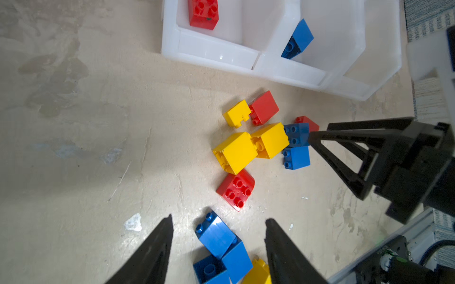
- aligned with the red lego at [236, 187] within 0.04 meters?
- Nope
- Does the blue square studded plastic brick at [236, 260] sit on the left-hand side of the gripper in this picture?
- Nope
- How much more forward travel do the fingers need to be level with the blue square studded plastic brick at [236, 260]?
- 4.9 centimeters
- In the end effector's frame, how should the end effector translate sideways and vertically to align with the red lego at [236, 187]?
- Right 2.3 centimeters; down 5.2 centimeters
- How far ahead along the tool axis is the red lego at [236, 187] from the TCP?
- 8.7 centimeters
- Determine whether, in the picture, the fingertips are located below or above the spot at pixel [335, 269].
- Above
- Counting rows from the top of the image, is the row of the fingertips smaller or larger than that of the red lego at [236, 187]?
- Larger
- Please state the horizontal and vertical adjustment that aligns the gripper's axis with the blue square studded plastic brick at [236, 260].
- Right 2.3 centimeters; down 12.7 centimeters
